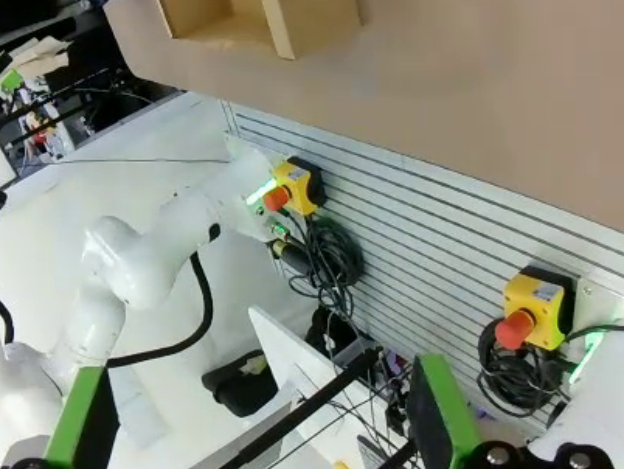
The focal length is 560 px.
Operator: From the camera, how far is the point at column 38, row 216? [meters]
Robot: Maybe 1.876 meters.
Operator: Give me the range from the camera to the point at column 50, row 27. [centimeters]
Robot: It's roughly 186.8 centimeters from the lens.
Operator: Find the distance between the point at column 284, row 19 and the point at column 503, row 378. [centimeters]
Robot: It comes to 62.5 centimeters.
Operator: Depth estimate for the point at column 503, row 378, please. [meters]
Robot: 0.809 meters or so.
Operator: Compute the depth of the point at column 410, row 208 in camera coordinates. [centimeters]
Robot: 84.0 centimeters from the camera.
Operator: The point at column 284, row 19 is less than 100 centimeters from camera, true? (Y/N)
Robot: Y
